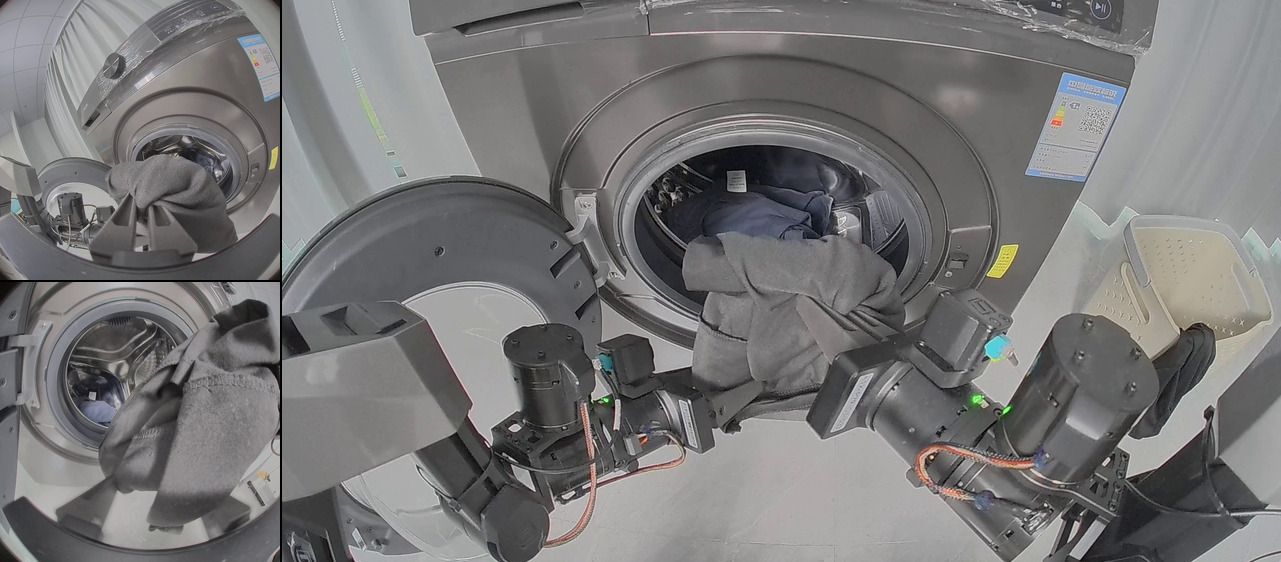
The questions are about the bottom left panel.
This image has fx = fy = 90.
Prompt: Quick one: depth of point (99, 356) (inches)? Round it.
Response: 13 in

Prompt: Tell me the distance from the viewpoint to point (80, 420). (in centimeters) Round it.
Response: 22 cm

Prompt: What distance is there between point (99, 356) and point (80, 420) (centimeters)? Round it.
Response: 28 cm

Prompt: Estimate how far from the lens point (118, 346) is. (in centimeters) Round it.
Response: 32 cm

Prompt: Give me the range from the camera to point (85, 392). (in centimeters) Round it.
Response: 42 cm

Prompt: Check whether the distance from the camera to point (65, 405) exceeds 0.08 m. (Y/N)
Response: Y

